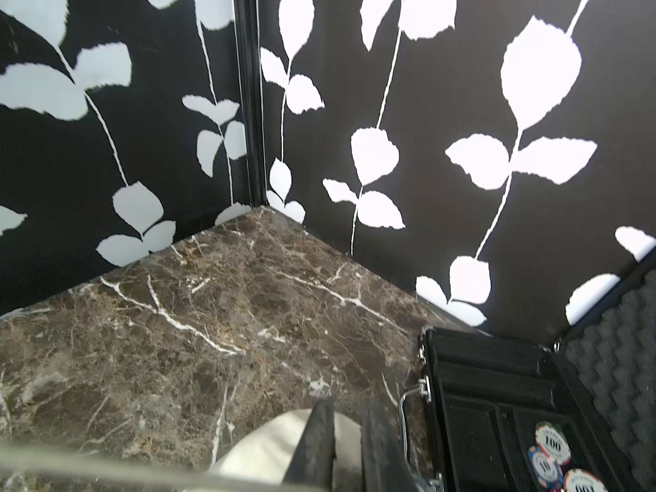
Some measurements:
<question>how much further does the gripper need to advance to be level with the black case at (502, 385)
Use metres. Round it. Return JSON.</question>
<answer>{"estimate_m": 0.21}</answer>
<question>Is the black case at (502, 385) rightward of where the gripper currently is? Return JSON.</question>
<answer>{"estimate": true}</answer>
